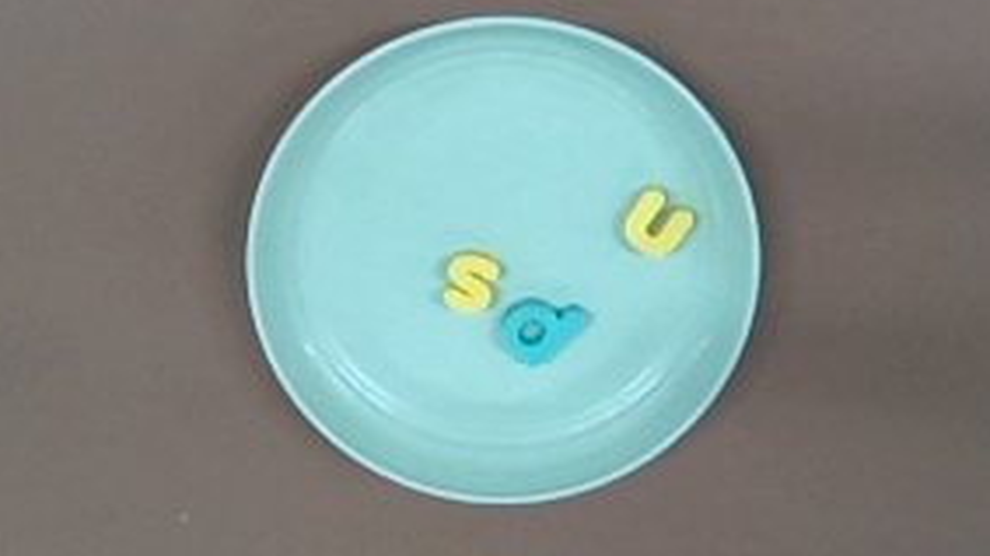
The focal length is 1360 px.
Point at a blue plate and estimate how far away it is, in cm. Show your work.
Location: (508, 138)
Edge pixels: (250, 260), (757, 260)
Size in the image = 757 - 250 = 507 px
Physical size: about 19.6 cm
Depth = focal length * physical size / size in the image = 1360 * 19.6 / 507 = 52.6 cm
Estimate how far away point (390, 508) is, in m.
0.58
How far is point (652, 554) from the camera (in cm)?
58.7
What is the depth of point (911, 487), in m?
0.58
